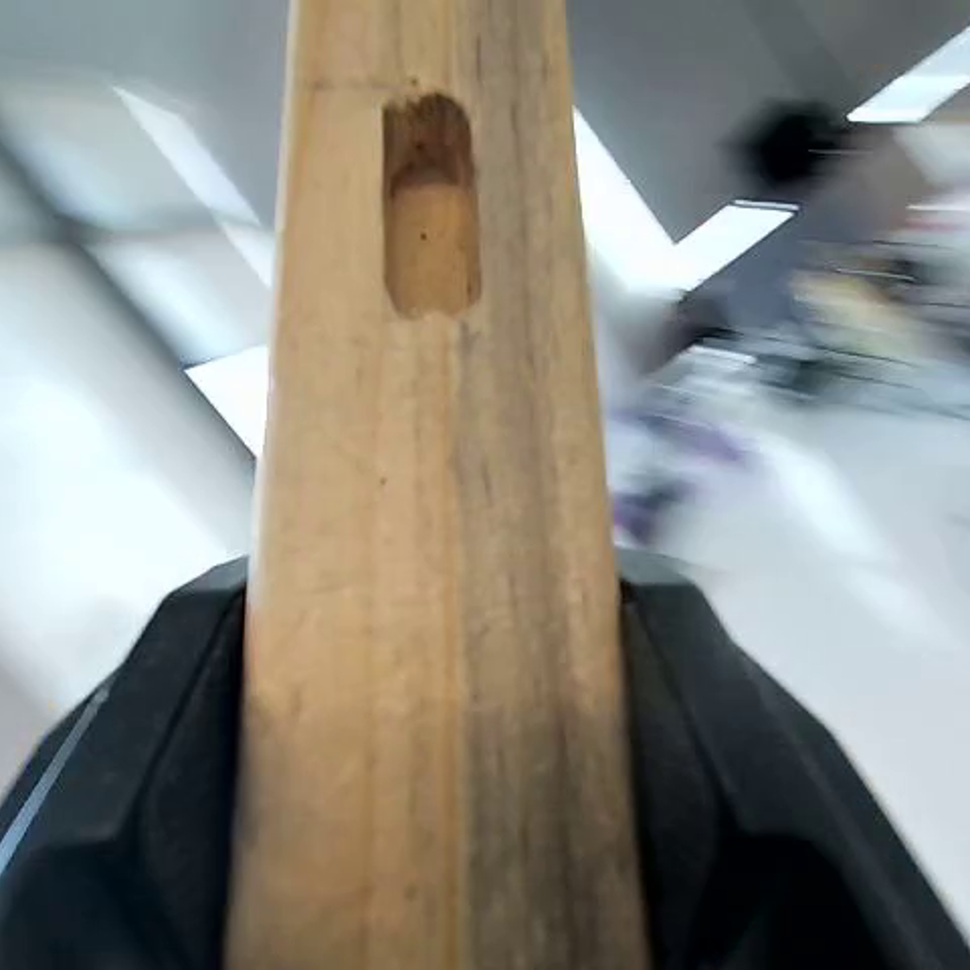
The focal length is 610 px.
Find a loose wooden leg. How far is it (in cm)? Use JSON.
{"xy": [427, 403], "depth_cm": 7.6}
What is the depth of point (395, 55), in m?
0.088
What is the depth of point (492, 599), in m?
0.070
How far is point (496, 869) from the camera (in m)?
0.063
